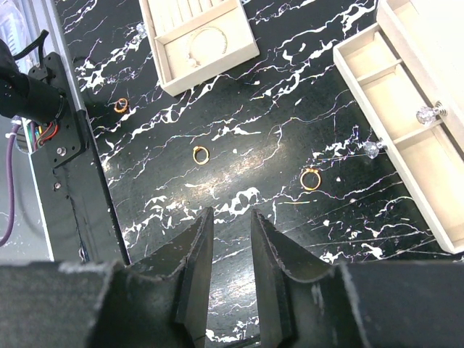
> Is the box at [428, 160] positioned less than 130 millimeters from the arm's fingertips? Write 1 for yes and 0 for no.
0
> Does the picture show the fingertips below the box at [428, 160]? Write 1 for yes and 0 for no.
1
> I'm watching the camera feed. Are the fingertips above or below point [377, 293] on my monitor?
above
